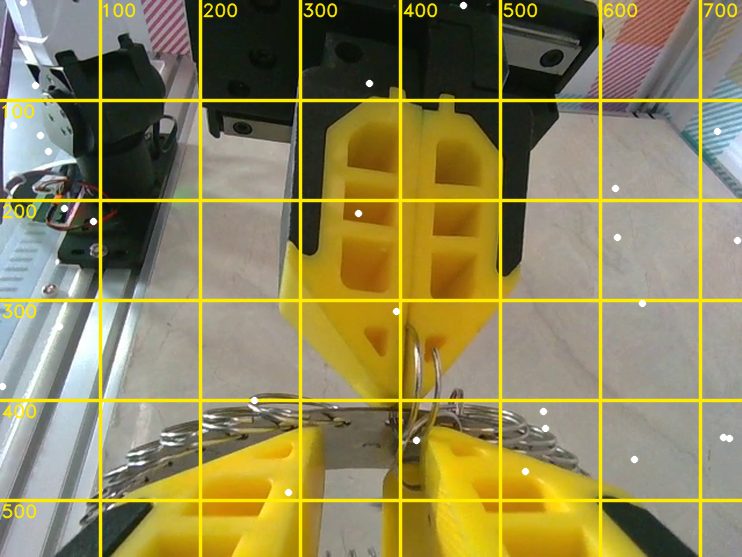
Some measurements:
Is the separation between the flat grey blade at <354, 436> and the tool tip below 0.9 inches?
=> Yes.
